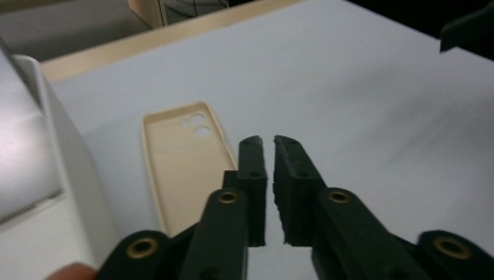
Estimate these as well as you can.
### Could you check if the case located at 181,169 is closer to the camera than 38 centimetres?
Yep

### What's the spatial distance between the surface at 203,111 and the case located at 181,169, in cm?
8.5 centimetres

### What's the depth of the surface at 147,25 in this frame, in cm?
184.5 centimetres

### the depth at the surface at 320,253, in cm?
7.0 centimetres

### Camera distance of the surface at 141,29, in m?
1.799 metres

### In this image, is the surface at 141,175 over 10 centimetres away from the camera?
Yep

